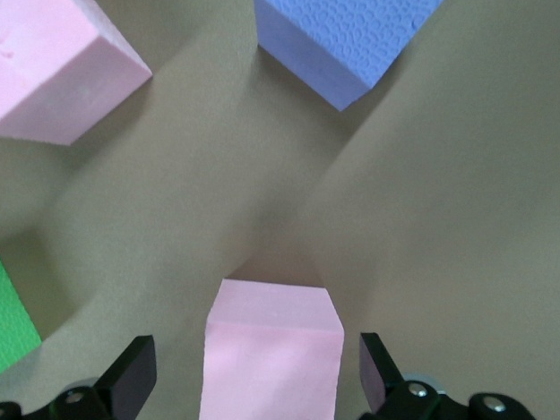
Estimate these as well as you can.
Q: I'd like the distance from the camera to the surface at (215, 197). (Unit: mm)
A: The camera sees the surface at (215, 197) at a depth of 201 millimeters.
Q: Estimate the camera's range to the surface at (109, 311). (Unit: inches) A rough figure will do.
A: The surface at (109, 311) sits 8 inches from the camera.
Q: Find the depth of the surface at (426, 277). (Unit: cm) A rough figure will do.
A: Looking through the camera, the surface at (426, 277) is about 21 centimeters away.
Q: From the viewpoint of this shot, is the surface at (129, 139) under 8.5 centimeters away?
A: No.
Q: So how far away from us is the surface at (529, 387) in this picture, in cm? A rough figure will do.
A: The surface at (529, 387) lies at roughly 22 centimeters from the camera.
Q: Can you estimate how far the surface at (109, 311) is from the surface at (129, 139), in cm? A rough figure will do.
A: The Euclidean distance from the surface at (129, 139) to the surface at (109, 311) measures 10 centimeters.
